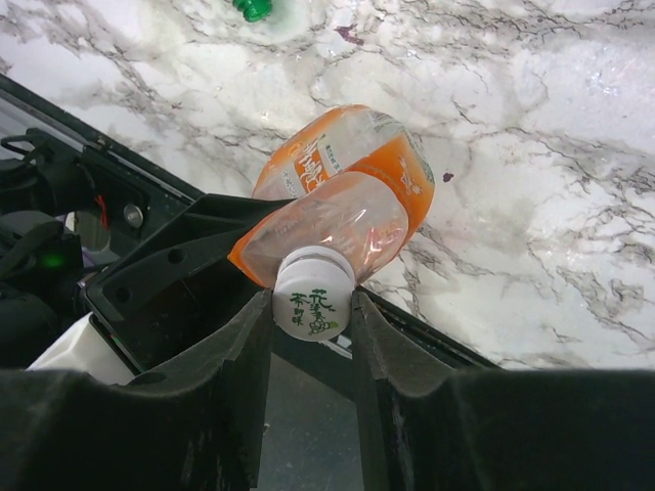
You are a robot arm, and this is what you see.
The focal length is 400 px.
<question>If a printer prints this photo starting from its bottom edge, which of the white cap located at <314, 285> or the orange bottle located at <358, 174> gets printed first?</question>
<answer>The white cap</answer>
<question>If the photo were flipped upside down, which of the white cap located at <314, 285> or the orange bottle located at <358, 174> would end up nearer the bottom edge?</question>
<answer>The orange bottle</answer>
